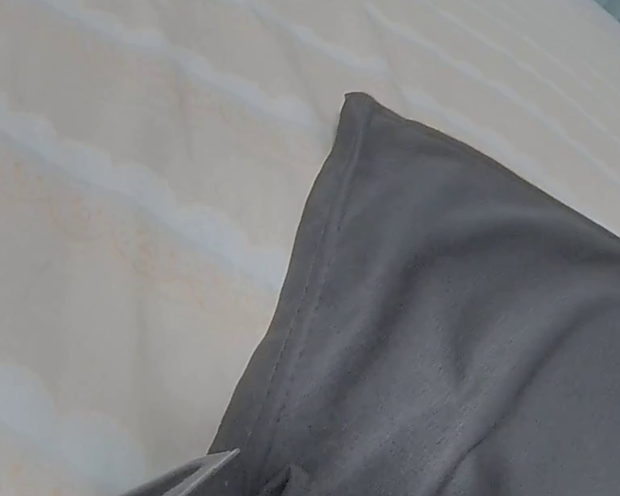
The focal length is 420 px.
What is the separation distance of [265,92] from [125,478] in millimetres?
169

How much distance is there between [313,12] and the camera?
25.9cm

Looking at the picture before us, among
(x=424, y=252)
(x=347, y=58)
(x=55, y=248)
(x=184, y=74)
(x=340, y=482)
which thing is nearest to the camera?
(x=340, y=482)

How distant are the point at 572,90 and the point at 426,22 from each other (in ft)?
0.569

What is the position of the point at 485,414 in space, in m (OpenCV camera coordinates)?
(0.059, 0.060, 0.131)

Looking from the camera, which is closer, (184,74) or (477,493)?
(477,493)

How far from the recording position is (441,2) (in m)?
0.349

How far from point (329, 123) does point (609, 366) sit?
18.4cm

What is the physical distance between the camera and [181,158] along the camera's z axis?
165 mm

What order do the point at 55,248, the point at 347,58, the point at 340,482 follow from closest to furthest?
the point at 340,482 < the point at 55,248 < the point at 347,58

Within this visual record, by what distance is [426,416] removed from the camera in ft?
0.416

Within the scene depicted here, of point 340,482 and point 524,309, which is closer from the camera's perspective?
point 340,482

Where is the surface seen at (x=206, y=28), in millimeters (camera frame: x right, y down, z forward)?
(-61, -117, 218)

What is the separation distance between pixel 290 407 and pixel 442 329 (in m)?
0.062

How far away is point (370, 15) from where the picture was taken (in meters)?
0.282

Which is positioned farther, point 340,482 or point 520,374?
point 520,374

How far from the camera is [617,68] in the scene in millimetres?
495

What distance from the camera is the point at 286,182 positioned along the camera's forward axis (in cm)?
17.3

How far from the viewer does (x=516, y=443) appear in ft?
0.424

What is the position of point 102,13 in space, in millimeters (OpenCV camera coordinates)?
(-114, -119, 201)

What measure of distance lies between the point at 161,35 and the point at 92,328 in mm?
153

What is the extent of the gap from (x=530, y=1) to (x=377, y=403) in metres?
0.632

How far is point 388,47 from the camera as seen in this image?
26.3cm
